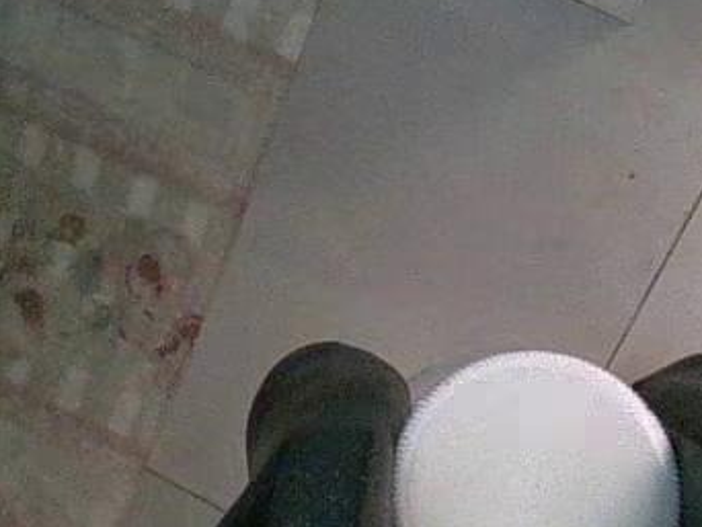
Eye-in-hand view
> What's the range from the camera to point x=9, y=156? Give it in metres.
0.750 m
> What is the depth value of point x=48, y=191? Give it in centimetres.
74.1 cm
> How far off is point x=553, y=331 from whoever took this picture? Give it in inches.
24.8 in
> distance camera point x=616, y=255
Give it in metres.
0.615 m
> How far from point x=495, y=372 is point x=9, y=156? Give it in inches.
29.0 in
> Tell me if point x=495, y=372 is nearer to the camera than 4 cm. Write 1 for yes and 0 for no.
0
